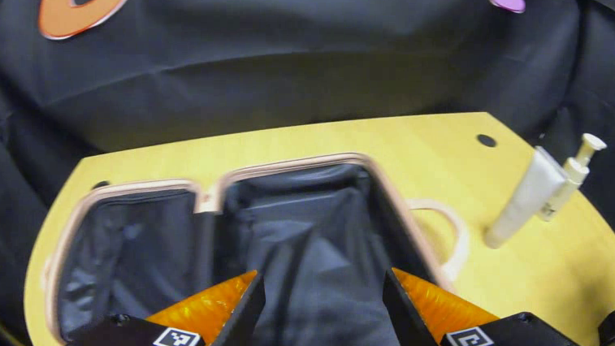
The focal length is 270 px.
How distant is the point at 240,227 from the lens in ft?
1.068

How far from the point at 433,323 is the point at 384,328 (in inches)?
7.15

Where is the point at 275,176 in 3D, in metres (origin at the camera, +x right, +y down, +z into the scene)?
(-0.043, 0.006, 0.351)

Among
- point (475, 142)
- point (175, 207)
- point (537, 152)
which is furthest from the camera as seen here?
point (475, 142)

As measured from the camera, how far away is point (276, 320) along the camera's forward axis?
0.229 m

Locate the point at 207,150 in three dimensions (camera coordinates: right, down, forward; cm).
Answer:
(-20.3, -5.0, 49.8)

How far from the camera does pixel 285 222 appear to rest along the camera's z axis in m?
0.334

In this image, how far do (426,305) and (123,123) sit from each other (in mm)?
615

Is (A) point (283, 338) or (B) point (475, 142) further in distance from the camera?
(B) point (475, 142)

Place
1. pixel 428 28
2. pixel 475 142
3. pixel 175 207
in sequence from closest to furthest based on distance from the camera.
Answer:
1. pixel 175 207
2. pixel 428 28
3. pixel 475 142

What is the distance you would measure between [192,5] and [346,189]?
1.461 feet

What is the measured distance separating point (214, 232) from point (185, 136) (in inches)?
13.32

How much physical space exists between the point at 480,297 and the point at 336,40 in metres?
0.512

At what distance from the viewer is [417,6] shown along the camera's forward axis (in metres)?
0.370

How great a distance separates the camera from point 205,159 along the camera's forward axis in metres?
0.475

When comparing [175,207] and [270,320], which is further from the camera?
[175,207]

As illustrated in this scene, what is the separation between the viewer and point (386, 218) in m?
0.296

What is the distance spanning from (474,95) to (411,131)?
24.7 centimetres

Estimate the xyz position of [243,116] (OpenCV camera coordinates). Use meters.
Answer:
(-0.133, -0.130, 0.511)

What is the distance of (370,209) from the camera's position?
34.1cm

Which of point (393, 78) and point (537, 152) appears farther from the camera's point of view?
point (393, 78)

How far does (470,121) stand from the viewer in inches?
22.41

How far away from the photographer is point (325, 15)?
14.97 inches
